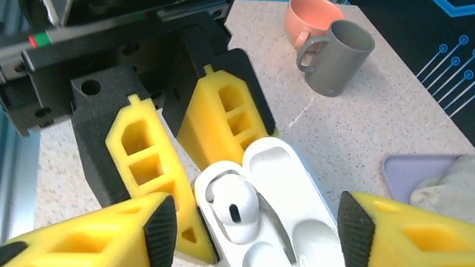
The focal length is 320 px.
Measured left/right from the fingertips, the earbud near column 235, row 200 sits 0.3 inches left.
The forward distance from the fingertips along the tool axis to the earbud near column 235, row 200 is 0.5 inches.
